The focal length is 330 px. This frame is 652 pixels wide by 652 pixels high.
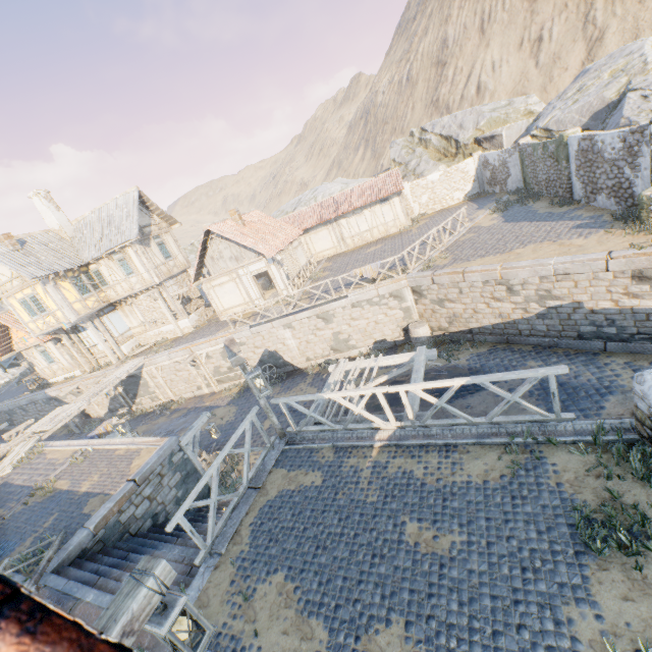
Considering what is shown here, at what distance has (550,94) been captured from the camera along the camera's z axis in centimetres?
3675

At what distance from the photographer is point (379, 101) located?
6931 centimetres

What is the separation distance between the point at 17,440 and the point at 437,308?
21174 mm

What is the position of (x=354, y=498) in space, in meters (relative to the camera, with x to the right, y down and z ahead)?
(0.51, 3.17, 5.98)

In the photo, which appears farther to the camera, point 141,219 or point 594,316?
point 141,219

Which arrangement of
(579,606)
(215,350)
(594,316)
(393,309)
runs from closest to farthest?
(579,606), (594,316), (393,309), (215,350)

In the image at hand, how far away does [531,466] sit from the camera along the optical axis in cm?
524

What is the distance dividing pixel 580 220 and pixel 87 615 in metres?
19.4

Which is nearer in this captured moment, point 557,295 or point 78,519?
point 78,519

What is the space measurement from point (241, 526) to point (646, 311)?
12.8 m

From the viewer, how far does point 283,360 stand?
1905 centimetres

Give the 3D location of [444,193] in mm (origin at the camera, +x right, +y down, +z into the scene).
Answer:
(10148, -11368, 27875)

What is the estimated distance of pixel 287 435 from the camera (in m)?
8.38

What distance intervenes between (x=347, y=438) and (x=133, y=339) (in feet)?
75.5

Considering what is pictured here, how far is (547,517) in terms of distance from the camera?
452 centimetres

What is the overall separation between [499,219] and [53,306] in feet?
89.9

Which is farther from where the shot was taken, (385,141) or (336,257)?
(385,141)

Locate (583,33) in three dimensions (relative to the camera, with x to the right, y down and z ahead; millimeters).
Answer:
(28875, -32877, 36594)

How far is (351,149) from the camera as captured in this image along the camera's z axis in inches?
2985

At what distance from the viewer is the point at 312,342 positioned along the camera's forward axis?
18.2 meters

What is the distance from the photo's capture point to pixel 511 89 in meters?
41.3

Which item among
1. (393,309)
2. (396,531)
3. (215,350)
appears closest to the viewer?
(396,531)

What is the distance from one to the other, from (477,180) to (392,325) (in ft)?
59.7
